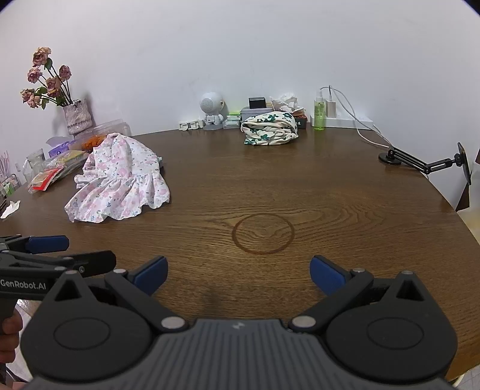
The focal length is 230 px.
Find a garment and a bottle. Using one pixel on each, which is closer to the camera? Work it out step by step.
Garment: pixel (275, 127), depth ≈ 53.9 cm
Bottle: pixel (319, 112), depth ≈ 62.6 cm
Depths: 53.9 < 62.6
Answer: garment
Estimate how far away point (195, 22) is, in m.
0.594
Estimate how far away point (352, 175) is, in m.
0.379
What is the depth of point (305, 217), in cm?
29.3
